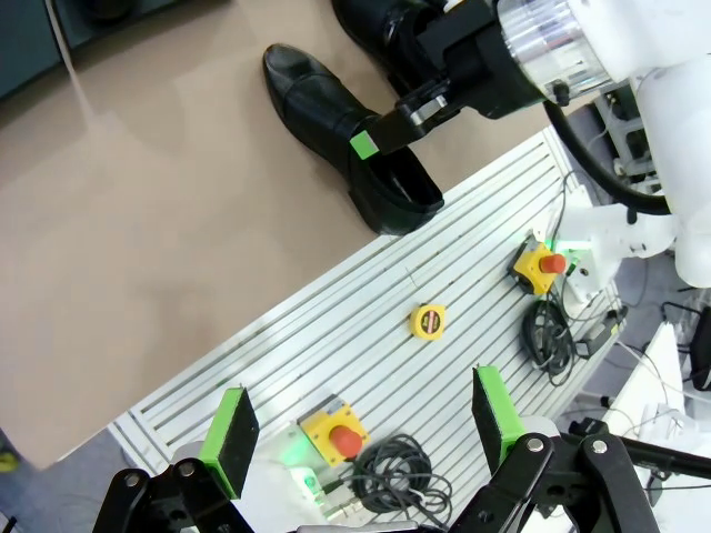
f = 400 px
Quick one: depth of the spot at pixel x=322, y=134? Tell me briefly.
About 41.2 cm.
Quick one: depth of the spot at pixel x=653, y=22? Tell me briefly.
About 15.2 cm.
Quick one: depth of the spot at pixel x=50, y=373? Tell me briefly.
About 33.3 cm.
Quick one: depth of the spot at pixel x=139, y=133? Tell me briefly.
About 38.0 cm.
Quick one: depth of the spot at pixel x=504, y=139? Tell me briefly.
About 59.1 cm.
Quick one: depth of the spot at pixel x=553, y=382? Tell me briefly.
About 80.1 cm.
